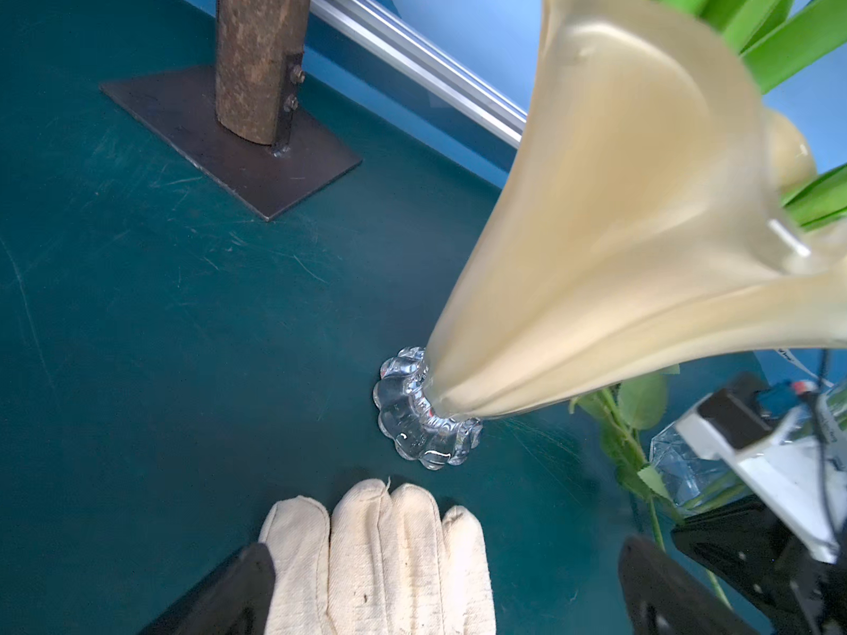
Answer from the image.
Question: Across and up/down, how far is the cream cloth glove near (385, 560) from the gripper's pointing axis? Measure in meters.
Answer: 0.034 m left, 0.101 m down

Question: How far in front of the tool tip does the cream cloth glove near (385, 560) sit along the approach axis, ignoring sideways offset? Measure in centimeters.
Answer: About 6.0 cm

